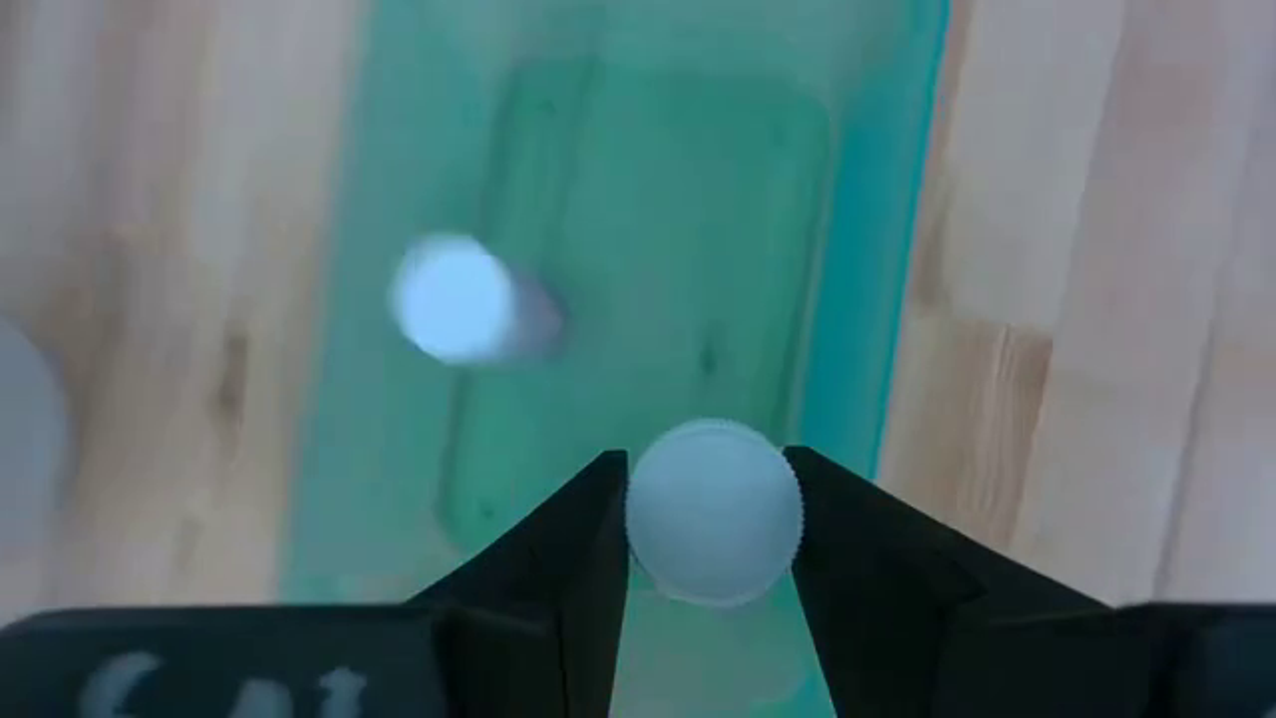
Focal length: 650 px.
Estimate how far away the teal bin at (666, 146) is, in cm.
21.4
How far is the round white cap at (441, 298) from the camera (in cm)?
15.2
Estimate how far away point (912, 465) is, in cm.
20.3
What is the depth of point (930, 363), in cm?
20.3
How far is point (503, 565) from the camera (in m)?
0.066
